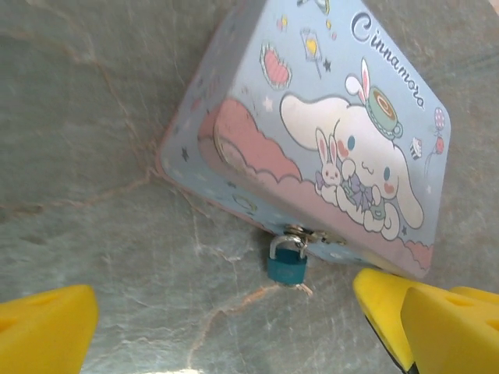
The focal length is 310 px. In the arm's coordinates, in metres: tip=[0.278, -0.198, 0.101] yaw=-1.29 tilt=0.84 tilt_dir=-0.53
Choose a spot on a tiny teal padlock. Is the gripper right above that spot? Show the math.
Tiny teal padlock: at (286, 264)
Spot straight below the gripper: (145, 264)
Offset right in the picture ~ 0.082 m
Offset up in the picture ~ -0.006 m
Picture right, in the arm's axes = (cos(yaw), sin(yaw)) = (cos(-1.29), sin(-1.29)) = (0.277, -0.961)
Picture up, in the arm's axes = (-sin(yaw), cos(yaw)) = (0.961, 0.277)
Move = offset right * picture right + offset up * picture up = 0.082 * (0.277, -0.961) + (-0.006) * (0.961, 0.277) = (0.017, -0.080) m
New position = tip + move = (0.278, -0.198) + (0.017, -0.080) = (0.295, -0.278) m
Distance to move = sqrt(0.017**2 + (-0.080)**2) = 0.082 m
Lined up (within 0.02 m)? 0.082 >= 0.02, so no
